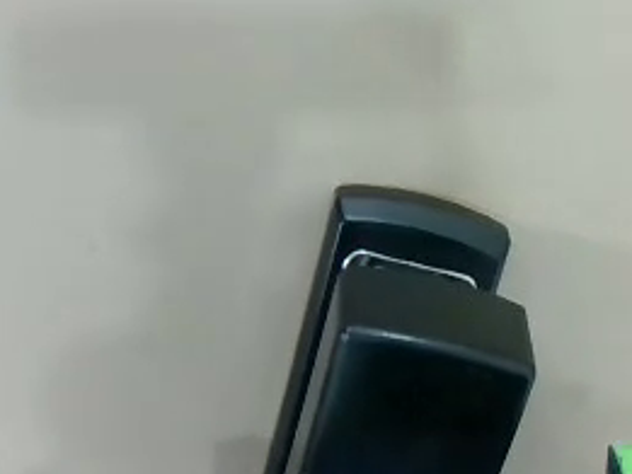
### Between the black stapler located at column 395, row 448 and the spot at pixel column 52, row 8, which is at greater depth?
The spot at pixel column 52, row 8

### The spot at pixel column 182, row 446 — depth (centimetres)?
17.4 cm

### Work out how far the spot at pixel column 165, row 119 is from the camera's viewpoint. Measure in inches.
6.3 in

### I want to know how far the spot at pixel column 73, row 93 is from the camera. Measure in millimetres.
158 mm

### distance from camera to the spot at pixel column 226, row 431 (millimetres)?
173 mm

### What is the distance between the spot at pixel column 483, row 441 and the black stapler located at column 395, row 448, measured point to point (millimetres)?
12 mm

